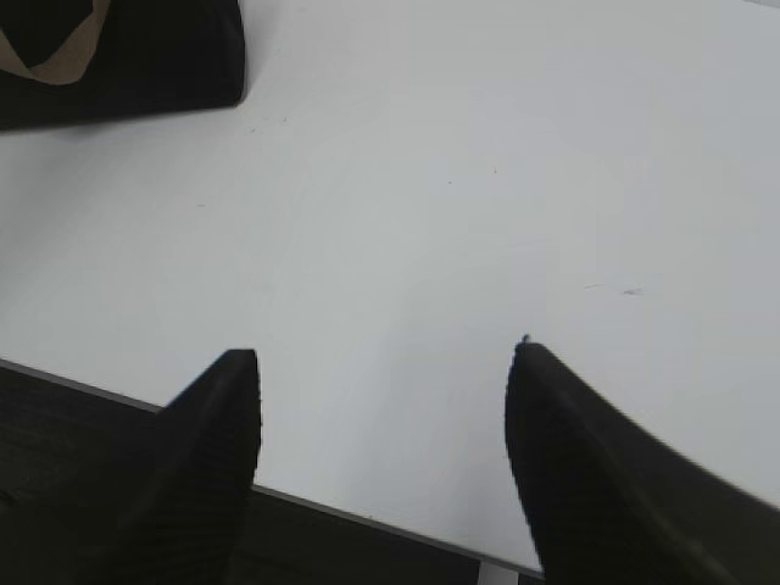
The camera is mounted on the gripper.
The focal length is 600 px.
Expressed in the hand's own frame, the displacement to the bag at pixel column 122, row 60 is 6.7 in to the left, 1.3 in up and 13.1 in forward.
